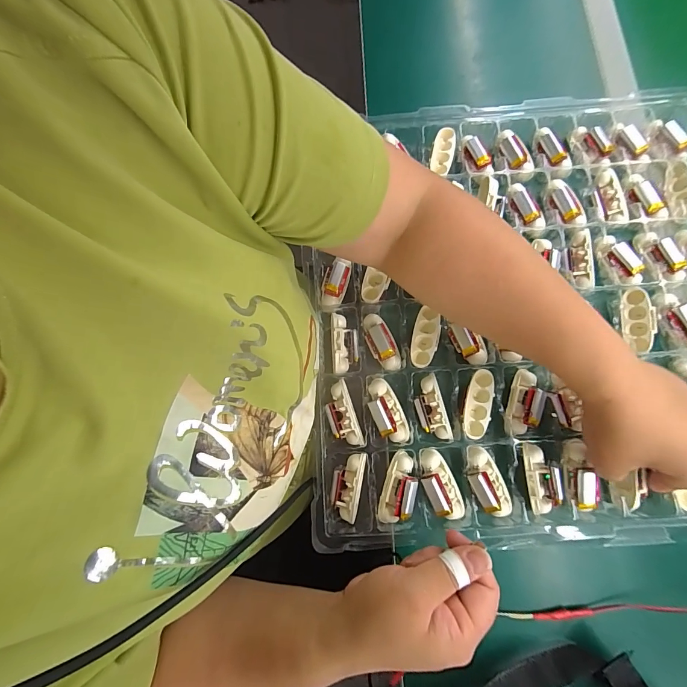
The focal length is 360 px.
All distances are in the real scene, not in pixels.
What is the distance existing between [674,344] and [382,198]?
340 millimetres

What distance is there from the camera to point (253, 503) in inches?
9.75

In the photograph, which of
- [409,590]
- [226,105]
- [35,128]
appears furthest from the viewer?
[409,590]

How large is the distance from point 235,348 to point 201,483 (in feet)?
0.295

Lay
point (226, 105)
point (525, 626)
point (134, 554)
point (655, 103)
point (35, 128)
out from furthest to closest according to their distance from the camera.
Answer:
point (655, 103) → point (525, 626) → point (134, 554) → point (226, 105) → point (35, 128)

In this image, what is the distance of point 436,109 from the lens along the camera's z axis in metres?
0.408

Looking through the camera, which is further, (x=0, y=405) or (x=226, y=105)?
(x=226, y=105)

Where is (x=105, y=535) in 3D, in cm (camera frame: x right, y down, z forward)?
(-12.5, 10.1, 18.8)

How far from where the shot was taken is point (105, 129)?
14.3 cm

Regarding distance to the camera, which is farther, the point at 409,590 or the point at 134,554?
the point at 409,590

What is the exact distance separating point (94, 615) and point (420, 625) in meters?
0.183

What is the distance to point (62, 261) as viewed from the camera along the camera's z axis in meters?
0.145

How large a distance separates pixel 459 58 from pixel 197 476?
566 mm

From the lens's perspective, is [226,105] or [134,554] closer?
[226,105]

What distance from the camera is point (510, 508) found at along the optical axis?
0.326 m

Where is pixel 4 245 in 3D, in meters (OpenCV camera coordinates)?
(-0.126, -0.037, 0.133)

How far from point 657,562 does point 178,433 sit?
44.5 centimetres

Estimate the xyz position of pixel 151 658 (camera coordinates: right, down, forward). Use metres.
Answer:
(-0.141, 0.232, 0.263)

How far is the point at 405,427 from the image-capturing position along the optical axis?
1.140 feet

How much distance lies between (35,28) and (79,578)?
22.8 cm

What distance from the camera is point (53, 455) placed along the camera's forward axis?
0.568 feet

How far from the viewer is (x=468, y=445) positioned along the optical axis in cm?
32.8

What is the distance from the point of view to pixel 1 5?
4.46 inches
